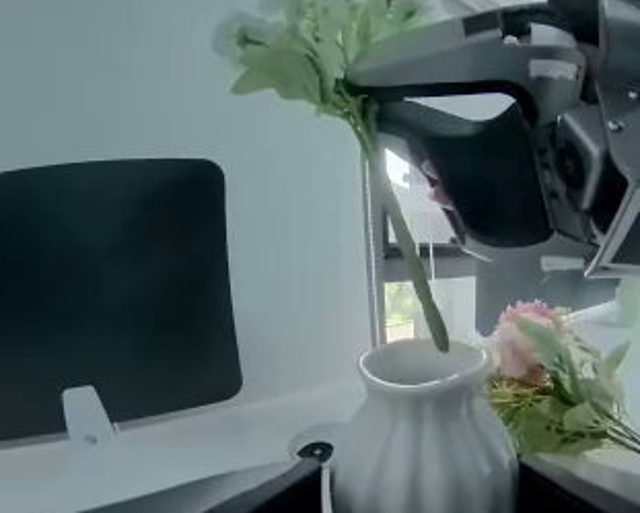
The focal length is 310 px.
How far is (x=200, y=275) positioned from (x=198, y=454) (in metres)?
0.160

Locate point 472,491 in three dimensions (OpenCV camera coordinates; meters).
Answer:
(0.033, 0.055, 0.054)

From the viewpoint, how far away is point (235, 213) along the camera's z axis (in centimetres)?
48.9

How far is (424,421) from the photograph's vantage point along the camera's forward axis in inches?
2.46

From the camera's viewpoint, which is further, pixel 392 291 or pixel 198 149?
pixel 392 291

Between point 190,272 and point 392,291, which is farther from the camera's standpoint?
point 392,291

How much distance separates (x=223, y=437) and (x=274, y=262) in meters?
0.287

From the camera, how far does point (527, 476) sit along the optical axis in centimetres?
5.4

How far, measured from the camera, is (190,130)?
1.544ft

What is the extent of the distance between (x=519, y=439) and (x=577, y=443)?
43 millimetres

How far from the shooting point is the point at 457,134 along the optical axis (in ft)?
0.477

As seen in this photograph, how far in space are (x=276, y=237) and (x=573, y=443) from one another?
1.532 ft

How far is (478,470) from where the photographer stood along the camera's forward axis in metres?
0.056

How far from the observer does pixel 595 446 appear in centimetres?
13.2

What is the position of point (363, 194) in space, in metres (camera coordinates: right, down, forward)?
(0.077, -0.115, 0.579)

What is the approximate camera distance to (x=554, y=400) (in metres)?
0.147

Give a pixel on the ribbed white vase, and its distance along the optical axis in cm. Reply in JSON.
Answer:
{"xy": [422, 507], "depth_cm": 5.8}

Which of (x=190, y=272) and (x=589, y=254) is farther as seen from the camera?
(x=190, y=272)
